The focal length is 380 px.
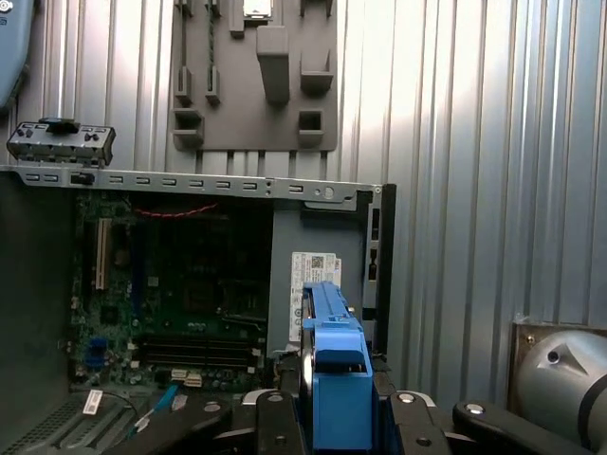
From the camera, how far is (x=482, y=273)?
1.594ft

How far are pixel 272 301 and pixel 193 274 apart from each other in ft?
0.572

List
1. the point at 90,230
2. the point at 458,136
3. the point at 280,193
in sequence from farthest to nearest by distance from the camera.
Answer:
the point at 458,136 → the point at 90,230 → the point at 280,193

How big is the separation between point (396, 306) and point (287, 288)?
0.215m

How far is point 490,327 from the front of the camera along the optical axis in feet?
1.597

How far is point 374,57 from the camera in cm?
48.2

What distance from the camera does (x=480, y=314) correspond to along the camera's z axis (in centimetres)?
48.6

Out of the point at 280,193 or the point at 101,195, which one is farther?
the point at 101,195

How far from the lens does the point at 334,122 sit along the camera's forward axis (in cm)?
47.6

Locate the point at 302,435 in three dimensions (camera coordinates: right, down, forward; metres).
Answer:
(0.000, 0.052, 0.095)

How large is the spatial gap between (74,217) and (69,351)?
163mm

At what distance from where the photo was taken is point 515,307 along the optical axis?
1.599 feet

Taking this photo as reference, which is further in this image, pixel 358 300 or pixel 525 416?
pixel 525 416

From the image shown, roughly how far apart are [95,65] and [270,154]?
9.92 inches

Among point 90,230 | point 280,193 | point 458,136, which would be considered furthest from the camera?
point 458,136

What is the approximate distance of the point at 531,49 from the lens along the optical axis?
0.485m

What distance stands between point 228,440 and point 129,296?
0.411 metres

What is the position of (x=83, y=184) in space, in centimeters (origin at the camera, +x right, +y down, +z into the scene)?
(-17.9, -3.9, 30.3)

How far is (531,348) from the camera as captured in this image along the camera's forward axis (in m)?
0.479

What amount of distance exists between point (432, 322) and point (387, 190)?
25.3 centimetres

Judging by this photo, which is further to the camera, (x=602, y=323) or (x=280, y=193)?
(x=602, y=323)

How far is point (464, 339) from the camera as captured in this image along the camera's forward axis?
1.596ft

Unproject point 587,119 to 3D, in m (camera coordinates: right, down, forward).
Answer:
(0.373, -0.148, 0.487)
